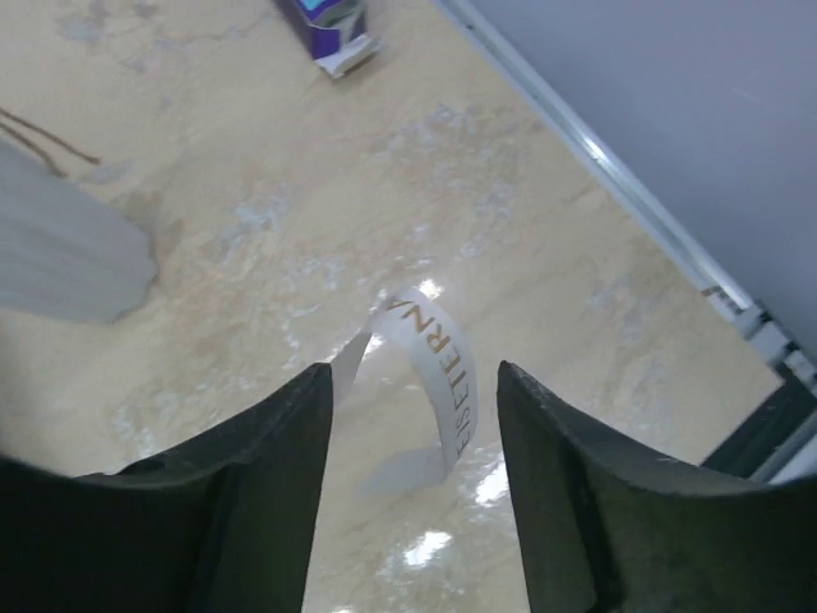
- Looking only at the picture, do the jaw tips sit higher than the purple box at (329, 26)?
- No.
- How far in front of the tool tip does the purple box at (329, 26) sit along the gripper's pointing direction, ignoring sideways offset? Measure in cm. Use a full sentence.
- Only counting the approach direction, the purple box at (329, 26) is forward of the fingertip plane by 31.0 cm.
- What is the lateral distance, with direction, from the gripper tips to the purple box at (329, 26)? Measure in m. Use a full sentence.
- The side offset from the fingertips to the purple box at (329, 26) works out to 0.064 m to the left.
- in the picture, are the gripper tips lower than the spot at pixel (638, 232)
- Yes.
